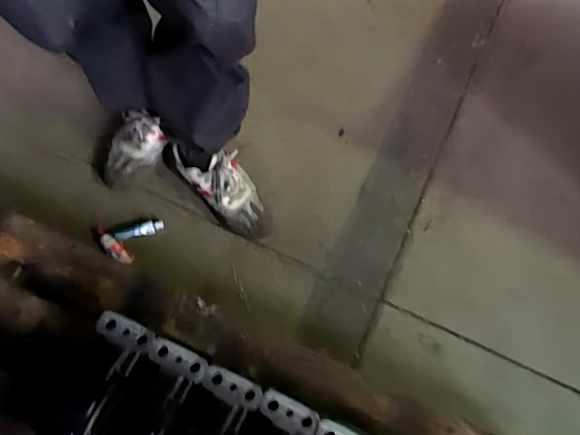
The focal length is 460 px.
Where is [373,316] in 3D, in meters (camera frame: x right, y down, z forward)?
(0.150, 0.178, 0.829)

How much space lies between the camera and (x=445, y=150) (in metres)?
0.947

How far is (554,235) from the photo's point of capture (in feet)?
3.018

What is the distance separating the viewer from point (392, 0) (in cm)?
107.4

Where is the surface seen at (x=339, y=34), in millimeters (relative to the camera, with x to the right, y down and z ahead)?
(114, -419, 1056)

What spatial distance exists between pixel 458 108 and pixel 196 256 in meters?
0.630

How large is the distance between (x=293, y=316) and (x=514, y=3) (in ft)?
3.074

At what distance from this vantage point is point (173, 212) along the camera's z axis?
87.1 centimetres

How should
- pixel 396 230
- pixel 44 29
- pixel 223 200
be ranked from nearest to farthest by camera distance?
pixel 44 29 → pixel 223 200 → pixel 396 230

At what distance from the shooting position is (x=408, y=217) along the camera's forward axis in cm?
90.2

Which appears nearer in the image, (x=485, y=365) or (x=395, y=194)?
(x=485, y=365)

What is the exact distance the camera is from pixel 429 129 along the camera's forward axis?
96.5 cm

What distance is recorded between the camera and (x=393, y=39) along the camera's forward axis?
104.5 centimetres

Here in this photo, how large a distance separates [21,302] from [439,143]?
806 mm

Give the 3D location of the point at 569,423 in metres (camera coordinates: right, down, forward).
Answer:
(0.481, 0.355, 0.794)

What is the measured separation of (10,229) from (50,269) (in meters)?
0.087

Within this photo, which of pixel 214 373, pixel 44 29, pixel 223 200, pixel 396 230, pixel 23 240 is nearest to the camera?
pixel 44 29

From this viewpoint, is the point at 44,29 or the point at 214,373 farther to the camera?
the point at 214,373

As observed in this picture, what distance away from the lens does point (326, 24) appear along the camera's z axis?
41.82 inches

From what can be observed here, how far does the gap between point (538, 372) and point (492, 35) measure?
74.6 cm

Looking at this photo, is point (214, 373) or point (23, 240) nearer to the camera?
point (214, 373)

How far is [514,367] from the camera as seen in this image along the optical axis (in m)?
0.821

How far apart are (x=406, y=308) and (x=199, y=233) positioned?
406 millimetres
